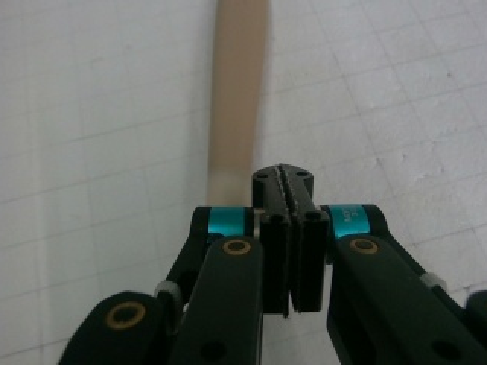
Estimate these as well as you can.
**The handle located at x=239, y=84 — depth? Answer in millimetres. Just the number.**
149

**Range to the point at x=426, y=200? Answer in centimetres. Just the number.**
13.0

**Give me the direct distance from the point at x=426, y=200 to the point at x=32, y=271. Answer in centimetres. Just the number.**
15.7

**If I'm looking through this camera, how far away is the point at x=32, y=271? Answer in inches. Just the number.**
5.0

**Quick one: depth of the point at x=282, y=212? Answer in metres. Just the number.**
0.079

